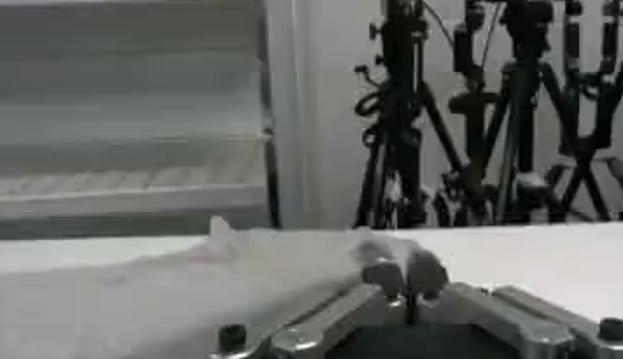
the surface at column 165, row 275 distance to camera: 0.56 m.
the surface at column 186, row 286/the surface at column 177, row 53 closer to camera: The surface at column 186, row 286.
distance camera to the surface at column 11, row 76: 1.41 m.
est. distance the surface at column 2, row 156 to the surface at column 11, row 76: 0.19 m.
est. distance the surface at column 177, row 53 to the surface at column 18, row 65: 0.36 m.
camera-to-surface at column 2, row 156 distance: 1.38 m.
